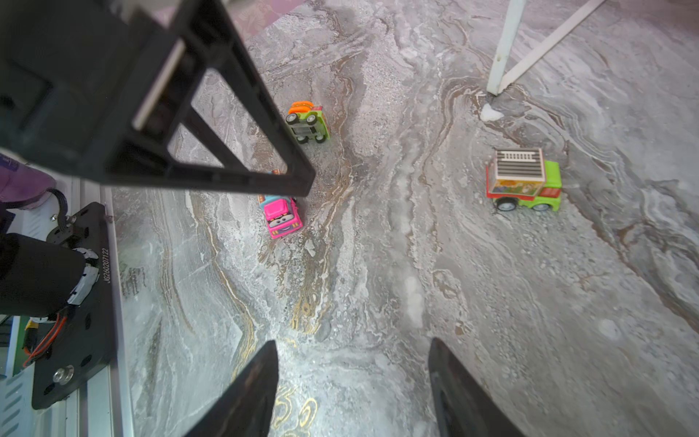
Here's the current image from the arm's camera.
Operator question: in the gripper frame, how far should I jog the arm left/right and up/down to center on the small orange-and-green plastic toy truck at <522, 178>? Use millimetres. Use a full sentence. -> In the gripper's frame, pointing the fingers straight at the small orange-and-green plastic toy truck at <522, 178> calls for a shift of 114 millimetres right and 35 millimetres up.
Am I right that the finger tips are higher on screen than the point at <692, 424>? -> Yes.
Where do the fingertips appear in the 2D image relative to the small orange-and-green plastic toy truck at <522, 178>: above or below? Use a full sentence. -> In the 2D image, the fingertips are below the small orange-and-green plastic toy truck at <522, 178>.
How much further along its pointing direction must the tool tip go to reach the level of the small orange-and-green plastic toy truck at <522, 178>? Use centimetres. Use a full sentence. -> The forward offset of the small orange-and-green plastic toy truck at <522, 178> from the gripper's fingertips along the tool axis is 9.5 centimetres.
